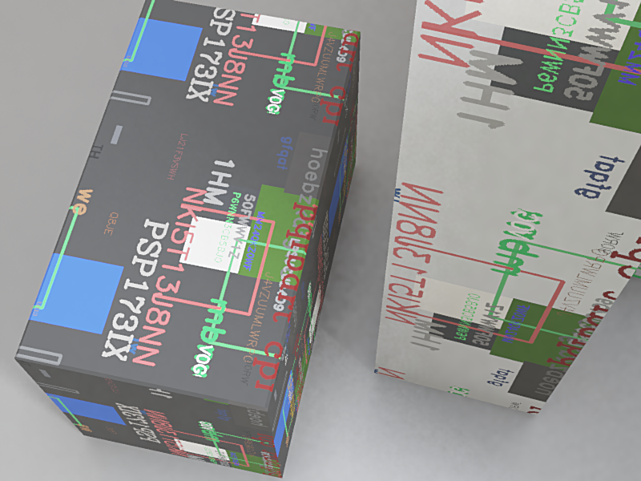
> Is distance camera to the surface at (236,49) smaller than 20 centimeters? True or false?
false
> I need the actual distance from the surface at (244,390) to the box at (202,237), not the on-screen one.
4 centimeters
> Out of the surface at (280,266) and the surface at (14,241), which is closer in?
the surface at (280,266)
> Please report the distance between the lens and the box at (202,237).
26 centimeters
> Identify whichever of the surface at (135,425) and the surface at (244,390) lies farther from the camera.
the surface at (135,425)
